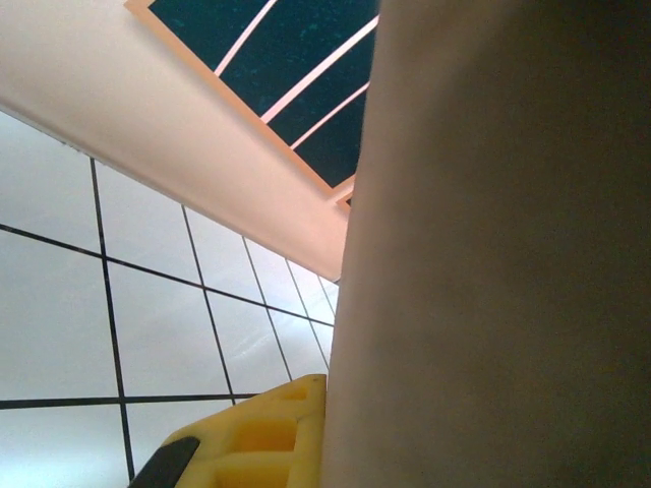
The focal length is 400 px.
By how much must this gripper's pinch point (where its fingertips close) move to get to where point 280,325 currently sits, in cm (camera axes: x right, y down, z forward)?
(-5.0, 5.5, 35.5)

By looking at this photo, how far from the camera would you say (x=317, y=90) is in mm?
400

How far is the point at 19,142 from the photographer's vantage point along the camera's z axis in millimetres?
266

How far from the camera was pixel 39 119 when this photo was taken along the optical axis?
0.30 metres

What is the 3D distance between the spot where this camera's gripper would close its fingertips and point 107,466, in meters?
0.17

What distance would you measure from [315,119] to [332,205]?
0.16m

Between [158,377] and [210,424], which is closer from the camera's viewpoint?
[210,424]

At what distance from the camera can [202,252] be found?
391mm

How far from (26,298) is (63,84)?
176 mm

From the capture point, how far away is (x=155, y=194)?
372 mm

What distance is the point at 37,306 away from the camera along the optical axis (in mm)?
215

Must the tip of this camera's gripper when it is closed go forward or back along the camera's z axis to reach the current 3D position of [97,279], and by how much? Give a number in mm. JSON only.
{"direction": "forward", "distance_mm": 167}

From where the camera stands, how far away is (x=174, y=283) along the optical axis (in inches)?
12.93

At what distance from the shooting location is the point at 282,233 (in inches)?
22.37

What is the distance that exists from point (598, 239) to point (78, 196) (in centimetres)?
32.2

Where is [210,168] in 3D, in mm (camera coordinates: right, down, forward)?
(-119, -82, 422)

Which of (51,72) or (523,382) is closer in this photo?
(523,382)

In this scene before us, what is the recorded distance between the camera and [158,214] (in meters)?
0.36

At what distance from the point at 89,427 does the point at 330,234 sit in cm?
45.5

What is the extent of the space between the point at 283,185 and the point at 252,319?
0.17 m

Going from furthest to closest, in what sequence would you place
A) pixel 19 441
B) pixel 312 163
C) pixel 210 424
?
pixel 312 163 > pixel 19 441 > pixel 210 424

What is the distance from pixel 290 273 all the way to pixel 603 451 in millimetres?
529

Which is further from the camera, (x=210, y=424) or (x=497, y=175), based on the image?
(x=210, y=424)

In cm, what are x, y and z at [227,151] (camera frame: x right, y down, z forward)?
(-9.9, -9.7, 41.4)

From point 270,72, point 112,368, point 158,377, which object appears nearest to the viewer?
point 112,368

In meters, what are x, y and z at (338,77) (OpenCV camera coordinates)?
(0.014, -0.166, 0.395)

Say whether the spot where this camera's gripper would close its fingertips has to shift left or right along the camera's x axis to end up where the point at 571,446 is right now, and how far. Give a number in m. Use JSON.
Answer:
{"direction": "right", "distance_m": 0.022}
